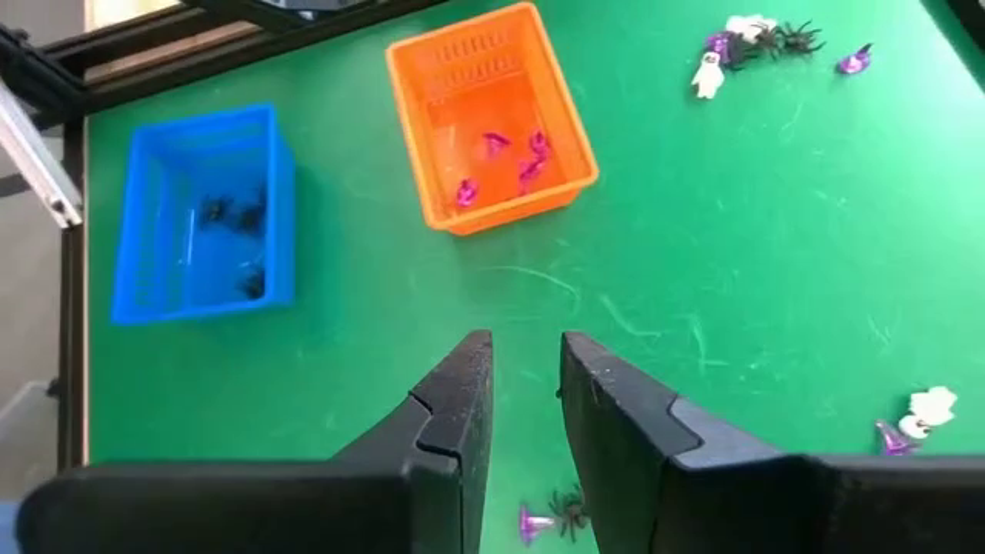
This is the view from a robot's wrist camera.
### Given the purple trinket located at (853, 63), is the orange tray located at (480, 90) left or right of it in the image?
Left

### Could you work out how the black spider located at (565, 505) must move to reach the purple trinket located at (853, 63), in terms of the camera's left/right, up/down and forward/back? Measure in centimeters.
Right: 23 cm / up: 30 cm / forward: 6 cm

### In which vertical direction within the image would the gripper move toward the orange tray located at (480, 90)?
Up

